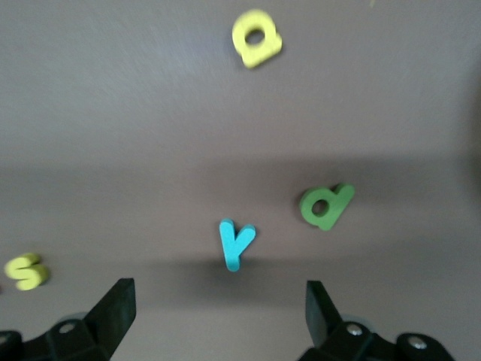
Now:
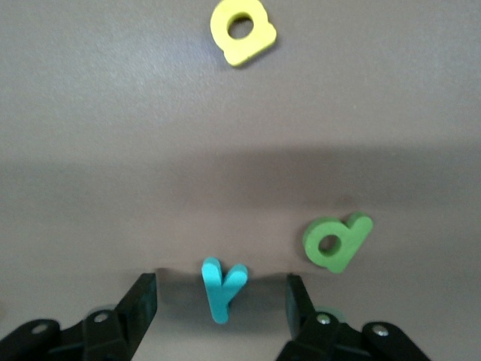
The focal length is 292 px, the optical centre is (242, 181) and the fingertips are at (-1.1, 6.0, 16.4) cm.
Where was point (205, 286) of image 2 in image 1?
[221, 239]
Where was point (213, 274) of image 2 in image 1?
[228, 230]
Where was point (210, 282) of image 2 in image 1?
[225, 236]
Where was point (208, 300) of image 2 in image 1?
[223, 250]
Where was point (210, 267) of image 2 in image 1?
[226, 225]
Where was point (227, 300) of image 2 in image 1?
[239, 252]
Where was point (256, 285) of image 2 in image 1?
[262, 241]
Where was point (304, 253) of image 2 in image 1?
[300, 215]
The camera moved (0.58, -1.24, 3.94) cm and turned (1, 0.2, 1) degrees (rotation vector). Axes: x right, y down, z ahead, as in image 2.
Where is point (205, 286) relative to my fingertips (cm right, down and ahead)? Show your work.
Match in image 1: (221, 239)
Lens distortion: small
Corrected for the turn = (221, 239) rotated by (-1, -0.2, -1) degrees = (221, 245)
Parallax in y = 245 − 286 = -41 px
Pixels from centre = 245 − 181 = 64 px
Depth = (focal length × move down − pixels from centre × move ahead) / parallax = (292 × (-1.24) − 64 × 3.94) / (-41) = (-362.08 − 252.16) / (-41) = -614.24 / (-41) = 15.0 cm
Right of the camera = (x − centre x) × depth / focal length = (205 − 242) × 15.0 / 292 = -1.9 cm
Down from the camera = (y − centre y) × depth / focal length = (286 − 181) × 15.0 / 292 = 5.4 cm
Offset = (right, down, depth) − fingertips = (-1.9, 5.4, 15.0) − (-1.1, 6.0, 16.4) = (-0.8, -0.6, -1.4) cm
Between the fingers? yes
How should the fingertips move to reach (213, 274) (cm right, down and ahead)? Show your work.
Match in image 1: (228, 230)
Lens distortion: small
Corrected for the turn = (228, 230) rotated by (-1, -0.2, -1) degrees = (228, 236)
Parallax in y = 236 − 274 = -38 px
Pixels from centre = 236 − 181 = 55 px
Depth = (focal length × move down − pixels from centre × move ahead) / parallax = (292 × (-1.24) − 55 × 3.94) / (-38) = (-362.08 − 216.7) / (-38) = -578.78 / (-38) = 15.2 cm
Right of the camera = (x − centre x) × depth / focal length = (213 − 242) × 15.2 / 292 = -1.5 cm
Down from the camera = (y − centre y) × depth / focal length = (274 − 181) × 15.2 / 292 = 4.8 cm
Offset = (right, down, depth) − fingertips = (-1.5, 4.8, 15.2) − (-1.1, 6.0, 16.4) = (-0.4, -1.2, -1.2) cm
Between the fingers? maybe
